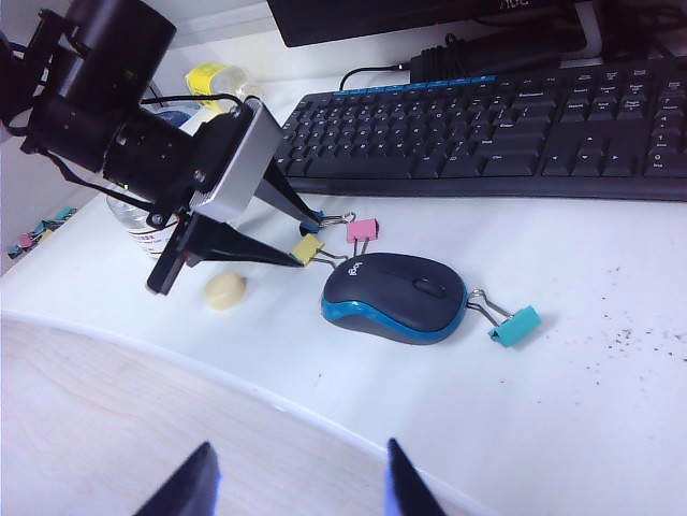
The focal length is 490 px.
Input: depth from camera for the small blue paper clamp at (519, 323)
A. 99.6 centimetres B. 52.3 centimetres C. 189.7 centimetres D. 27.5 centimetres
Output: D. 27.5 centimetres
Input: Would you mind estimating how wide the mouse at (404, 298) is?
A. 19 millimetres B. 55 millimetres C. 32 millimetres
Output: B. 55 millimetres
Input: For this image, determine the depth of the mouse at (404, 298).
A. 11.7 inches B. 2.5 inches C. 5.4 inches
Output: A. 11.7 inches
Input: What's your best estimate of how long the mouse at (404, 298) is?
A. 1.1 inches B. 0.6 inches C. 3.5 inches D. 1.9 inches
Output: C. 3.5 inches
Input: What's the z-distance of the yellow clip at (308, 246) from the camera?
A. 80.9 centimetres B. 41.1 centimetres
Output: B. 41.1 centimetres
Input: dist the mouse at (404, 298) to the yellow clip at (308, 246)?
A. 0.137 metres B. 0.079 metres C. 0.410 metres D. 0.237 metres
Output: A. 0.137 metres
